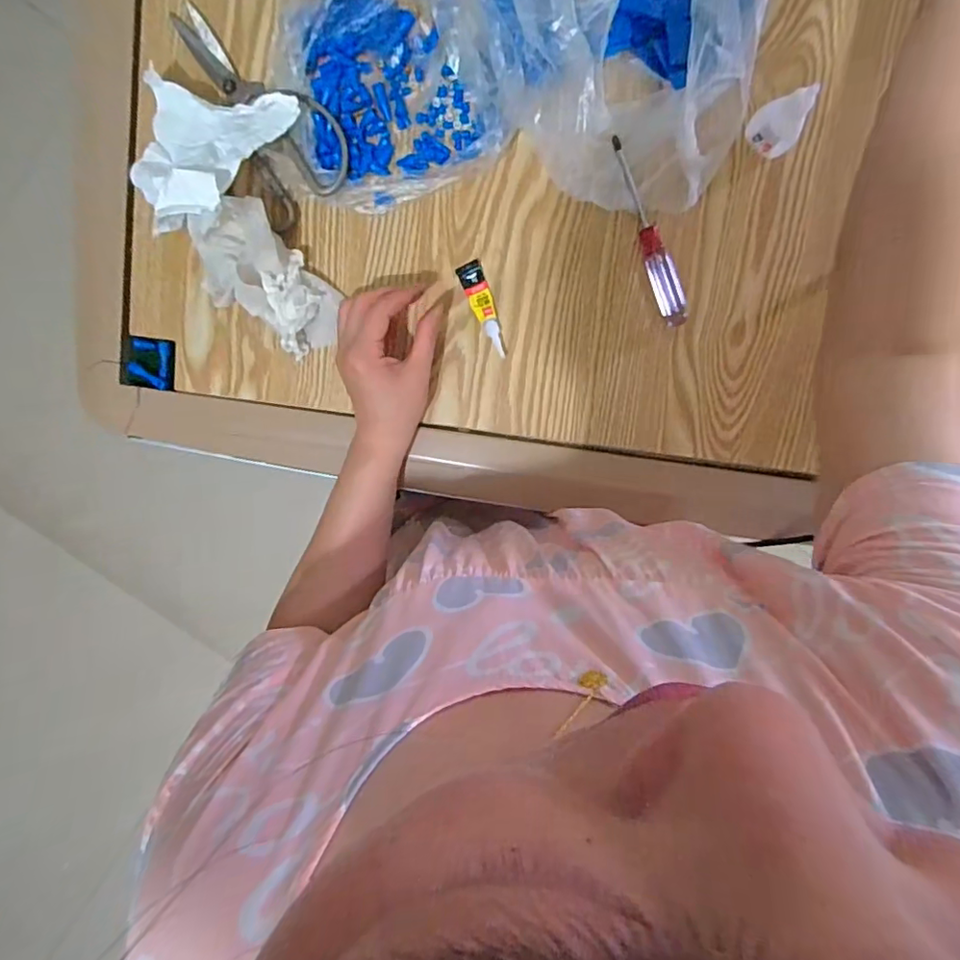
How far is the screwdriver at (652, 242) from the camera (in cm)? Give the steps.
Opposite edges: (616, 134), (678, 324)
Physical span parallel to the image plane ≈ 15.7 cm
Apparent span = sqrt((678 - 616)^2 + (324 - 134)^2) = 200 px
Focal length ≈ 550 px
Distance from the camera = focal length * physical span / apparent span = 550 * 15.7 / 200 = 43.2 cm
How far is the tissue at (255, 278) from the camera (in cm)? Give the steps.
Opposite edges: (205, 215), (320, 349)
Physical span parallel to the image plane ≈ 13.6 cm
Apparent span = sqrt((320 - 205)^2 + (349 - 215)^2) = 177 px
Distance from the camera = focal length * physical span / apparent span = 550 * 13.6 / 177 = 42.3 cm
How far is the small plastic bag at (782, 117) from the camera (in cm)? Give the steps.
Opposite edges: (819, 84), (754, 150)
Physical span parallel to the image plane ≈ 6.6 cm
Apparent span = sqrt((819 - 754)^2 + (150 - 84)^2) = 93 px
Distance from the camera = focal length * physical span / apparent span = 550 * 6.6 / 93 = 39.0 cm
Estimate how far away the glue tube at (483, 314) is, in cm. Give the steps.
Opposite edges: (463, 264), (505, 357)
Physical span parallel to the image plane ≈ 8.3 cm
Apparent span = sqrt((505 - 463)^2 + (357 - 264)^2) = 102 px
Distance from the camera = focal length * physical span / apparent span = 550 * 8.3 / 102 = 44.8 cm
